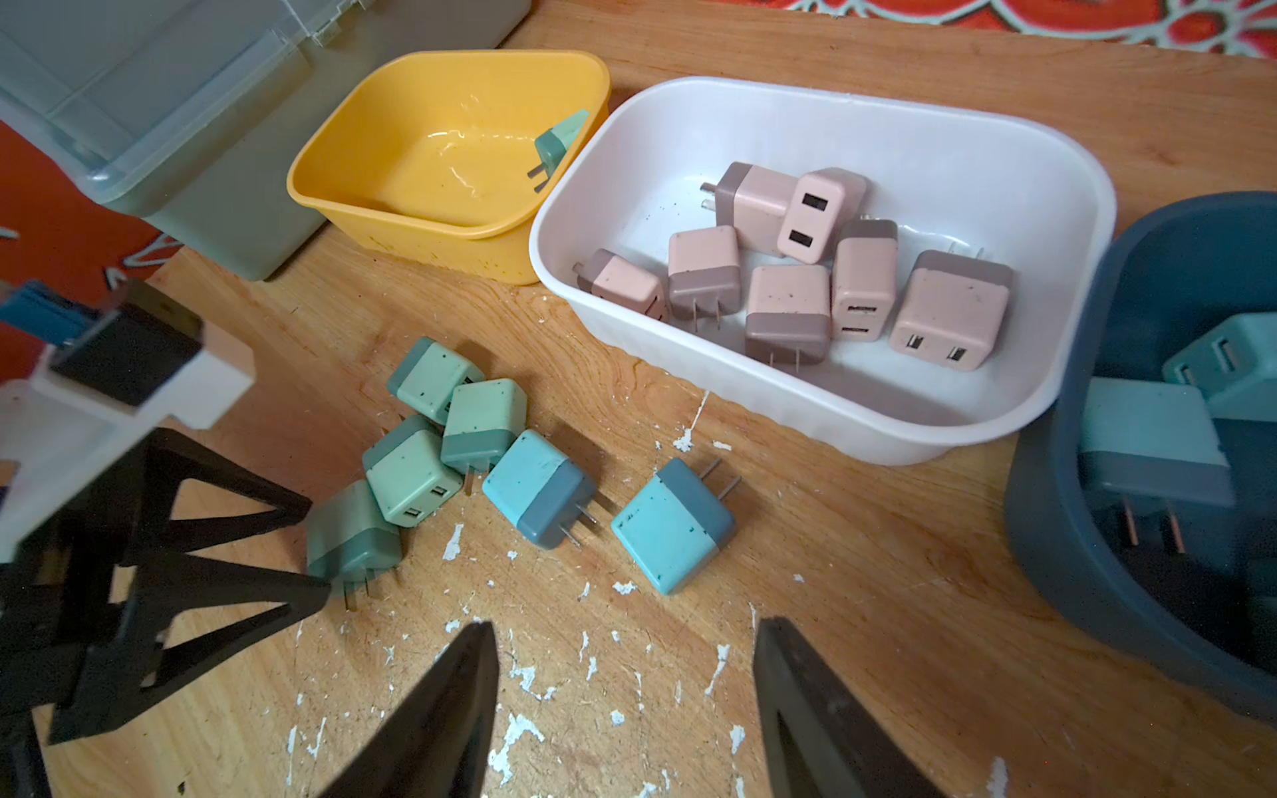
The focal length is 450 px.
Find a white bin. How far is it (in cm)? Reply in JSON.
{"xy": [982, 181], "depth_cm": 22.4}
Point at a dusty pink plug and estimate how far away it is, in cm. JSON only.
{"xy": [609, 275], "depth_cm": 25.2}
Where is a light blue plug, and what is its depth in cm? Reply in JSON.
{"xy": [676, 525], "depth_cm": 20.3}
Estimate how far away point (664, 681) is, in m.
0.201
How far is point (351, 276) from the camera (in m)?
0.381
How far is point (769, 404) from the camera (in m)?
0.209
